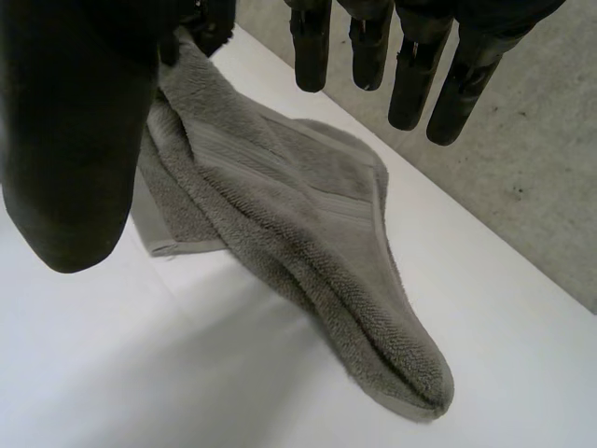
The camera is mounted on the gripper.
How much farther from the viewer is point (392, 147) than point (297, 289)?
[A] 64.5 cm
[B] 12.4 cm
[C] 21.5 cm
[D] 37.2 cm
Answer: D
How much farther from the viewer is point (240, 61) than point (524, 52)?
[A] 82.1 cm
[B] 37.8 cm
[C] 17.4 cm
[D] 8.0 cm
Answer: C
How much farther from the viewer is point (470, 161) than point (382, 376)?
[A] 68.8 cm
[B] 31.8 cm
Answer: B
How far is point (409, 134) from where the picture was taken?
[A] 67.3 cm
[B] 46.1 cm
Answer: A
